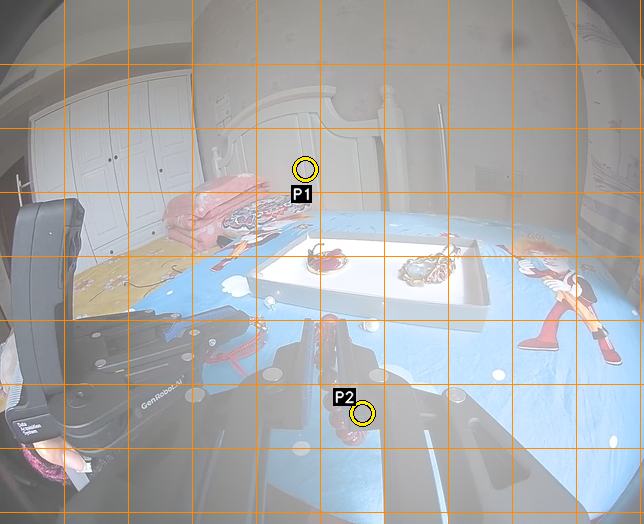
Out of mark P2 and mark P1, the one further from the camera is mark P1.
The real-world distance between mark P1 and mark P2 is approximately 1.238 meters.
